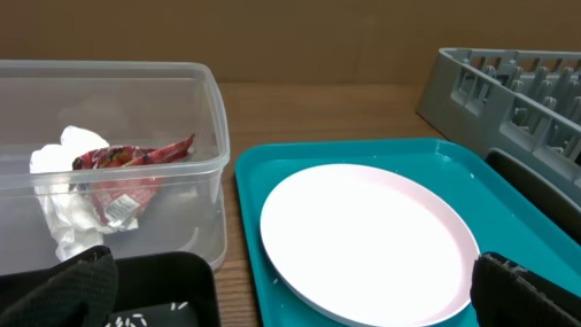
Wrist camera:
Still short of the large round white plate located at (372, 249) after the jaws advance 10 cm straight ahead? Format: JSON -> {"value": true}
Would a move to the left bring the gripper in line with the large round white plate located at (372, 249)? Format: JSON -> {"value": false}
